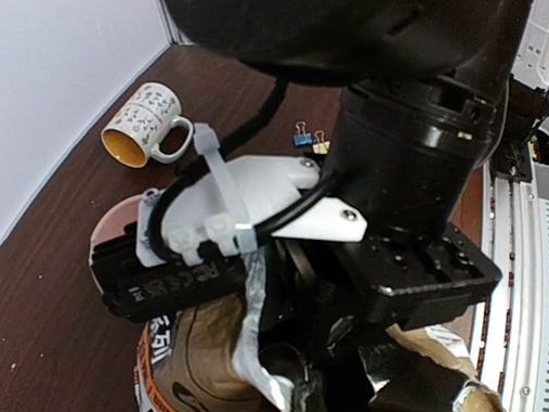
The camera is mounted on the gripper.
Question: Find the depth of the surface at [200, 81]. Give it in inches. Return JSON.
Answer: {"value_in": 27}

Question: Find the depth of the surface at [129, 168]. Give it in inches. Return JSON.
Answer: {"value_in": 22}

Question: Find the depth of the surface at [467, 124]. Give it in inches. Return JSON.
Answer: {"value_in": 4}

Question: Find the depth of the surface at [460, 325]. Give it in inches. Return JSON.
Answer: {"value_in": 14}

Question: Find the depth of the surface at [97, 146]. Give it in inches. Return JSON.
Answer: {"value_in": 24}

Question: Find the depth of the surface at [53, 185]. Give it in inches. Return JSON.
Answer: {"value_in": 23}

